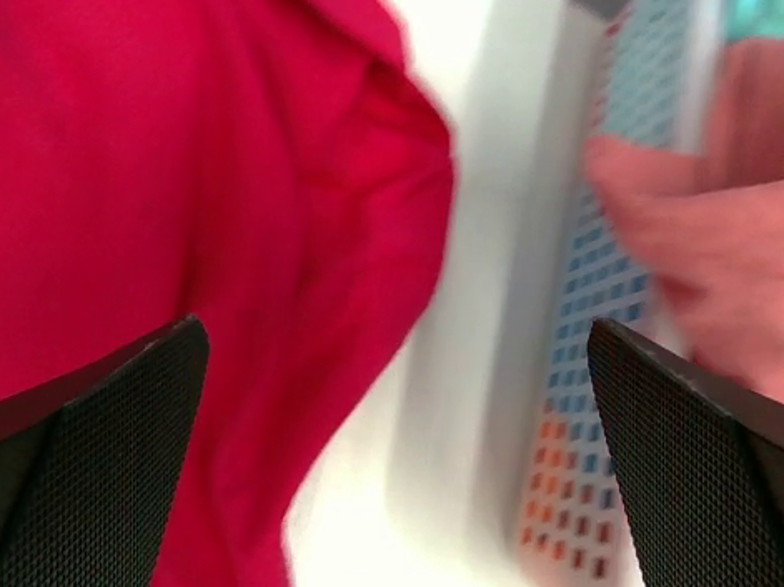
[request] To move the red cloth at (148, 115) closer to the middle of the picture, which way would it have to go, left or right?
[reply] Right
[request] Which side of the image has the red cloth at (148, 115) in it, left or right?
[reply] Left
